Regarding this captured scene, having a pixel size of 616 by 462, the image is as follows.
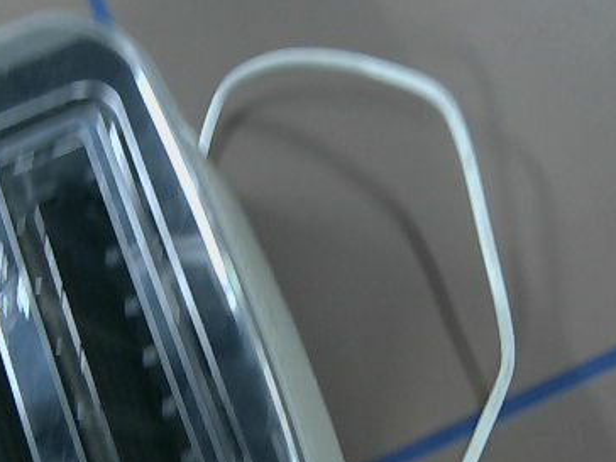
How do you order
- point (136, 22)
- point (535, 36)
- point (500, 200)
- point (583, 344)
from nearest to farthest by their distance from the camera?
point (583, 344) → point (500, 200) → point (535, 36) → point (136, 22)

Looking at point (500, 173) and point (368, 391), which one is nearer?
point (368, 391)

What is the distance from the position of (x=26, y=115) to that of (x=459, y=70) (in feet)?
0.894

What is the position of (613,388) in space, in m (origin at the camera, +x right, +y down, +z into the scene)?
(0.172, 0.088, 0.428)

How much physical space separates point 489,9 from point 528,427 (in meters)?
0.273

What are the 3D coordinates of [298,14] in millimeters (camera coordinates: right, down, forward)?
(-6, -145, 543)

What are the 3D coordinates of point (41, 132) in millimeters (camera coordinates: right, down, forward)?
(-119, -43, 364)

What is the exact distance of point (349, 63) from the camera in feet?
1.715

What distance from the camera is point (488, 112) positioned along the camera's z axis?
49.8 cm

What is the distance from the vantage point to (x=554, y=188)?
47.5 centimetres

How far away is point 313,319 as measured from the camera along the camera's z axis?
0.467 meters

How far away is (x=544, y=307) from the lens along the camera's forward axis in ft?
1.476

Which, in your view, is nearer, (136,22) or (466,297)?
(466,297)

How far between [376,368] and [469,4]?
9.86 inches

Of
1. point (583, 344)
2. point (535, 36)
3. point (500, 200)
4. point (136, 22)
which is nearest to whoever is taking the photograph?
point (583, 344)

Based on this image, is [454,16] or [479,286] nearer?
[479,286]

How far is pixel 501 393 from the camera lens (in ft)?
1.427

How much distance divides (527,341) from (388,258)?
0.314 feet

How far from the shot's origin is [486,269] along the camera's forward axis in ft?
1.518

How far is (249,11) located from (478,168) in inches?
7.53

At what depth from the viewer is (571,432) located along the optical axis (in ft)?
1.387

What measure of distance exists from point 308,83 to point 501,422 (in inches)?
9.77

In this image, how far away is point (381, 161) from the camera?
0.497 metres
